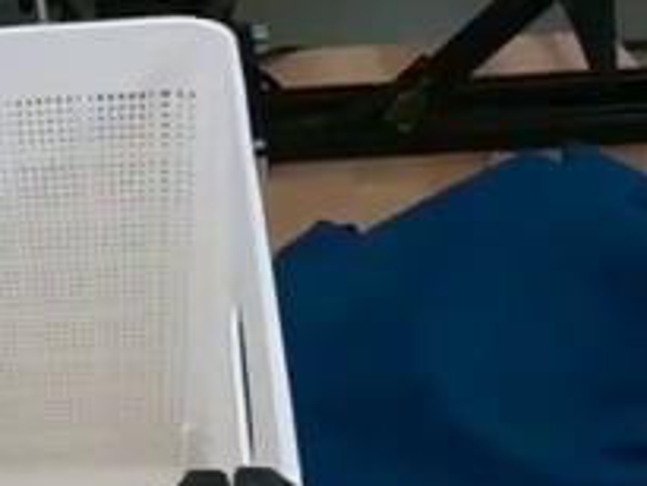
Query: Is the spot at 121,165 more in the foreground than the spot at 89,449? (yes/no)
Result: Yes
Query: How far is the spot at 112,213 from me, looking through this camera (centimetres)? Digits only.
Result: 40
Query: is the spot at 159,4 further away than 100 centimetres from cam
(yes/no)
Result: No
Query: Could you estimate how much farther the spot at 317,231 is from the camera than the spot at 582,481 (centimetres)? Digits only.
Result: 12
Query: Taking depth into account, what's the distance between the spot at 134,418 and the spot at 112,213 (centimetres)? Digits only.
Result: 11
